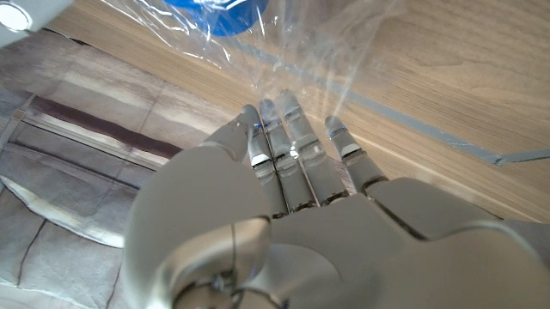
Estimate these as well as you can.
Quick one: depth of the point at x=199, y=51 in centimeters? A rough figure will do. Leave out the unit.

31

In this picture, how far from the camera is the point at x=105, y=24 in centimeters? A rough figure will do. Leave out the unit.

36

Based on this photo, what's the distance between the point at x=199, y=51 and the point at x=105, y=24 in centimeters? A rough figure will do. Leave out the unit.

22

Camera-to-point at x=451, y=106 range in centimeters? A rough figure will do. Leave out the unit.

19

I need to know which is nearer the camera, the point at x=417, y=31 or the point at x=116, y=98.

point at x=417, y=31

Estimate the distance that separates the point at x=106, y=204 and the point at x=184, y=260. Use centimeters. A rough figure will do. Leave out the unit.

54

